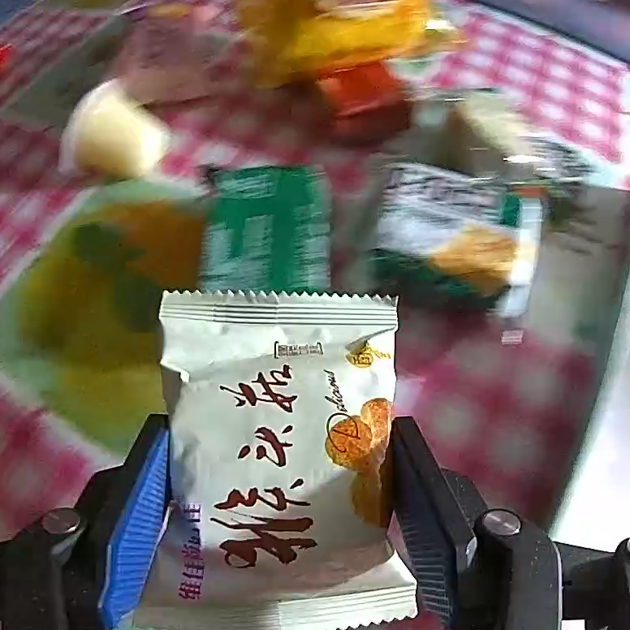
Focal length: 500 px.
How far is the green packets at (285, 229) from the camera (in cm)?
18.5
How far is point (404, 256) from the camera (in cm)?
17.3
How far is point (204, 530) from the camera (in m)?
0.098
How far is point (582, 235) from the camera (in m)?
0.204
